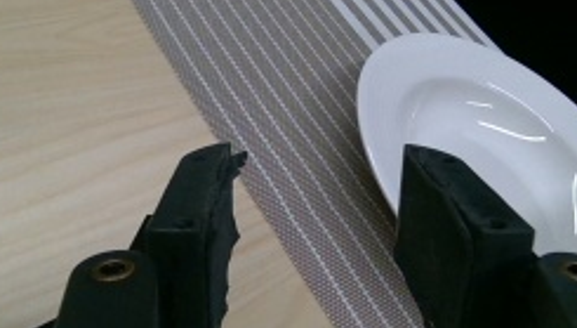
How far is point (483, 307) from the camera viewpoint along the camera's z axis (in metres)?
0.076

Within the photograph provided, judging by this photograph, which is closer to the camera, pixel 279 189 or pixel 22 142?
pixel 22 142

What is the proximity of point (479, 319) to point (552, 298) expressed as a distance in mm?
14

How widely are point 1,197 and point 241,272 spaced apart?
101 mm

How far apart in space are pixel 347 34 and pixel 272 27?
0.199 ft

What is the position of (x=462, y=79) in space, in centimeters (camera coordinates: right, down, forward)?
(11.5, -5.6, 33.9)

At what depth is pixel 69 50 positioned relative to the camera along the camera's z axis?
0.829 ft

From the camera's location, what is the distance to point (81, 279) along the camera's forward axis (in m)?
0.067

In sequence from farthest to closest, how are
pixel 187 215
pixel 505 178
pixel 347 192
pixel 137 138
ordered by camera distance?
pixel 505 178 > pixel 347 192 > pixel 137 138 > pixel 187 215

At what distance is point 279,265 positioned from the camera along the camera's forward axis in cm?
23.1

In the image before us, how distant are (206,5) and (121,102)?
0.338 ft

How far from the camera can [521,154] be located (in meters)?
0.349

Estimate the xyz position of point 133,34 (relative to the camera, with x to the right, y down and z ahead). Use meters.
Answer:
(-0.085, -0.071, 0.278)

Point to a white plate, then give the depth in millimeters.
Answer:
[509, 128], 353 millimeters

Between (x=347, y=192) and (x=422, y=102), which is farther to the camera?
(x=422, y=102)

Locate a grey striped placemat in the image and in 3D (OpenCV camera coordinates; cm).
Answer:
[283,22], at (-0.3, -9.4, 34.1)

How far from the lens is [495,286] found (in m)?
0.074

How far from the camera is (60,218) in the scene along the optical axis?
20.2 cm

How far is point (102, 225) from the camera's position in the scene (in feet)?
0.681
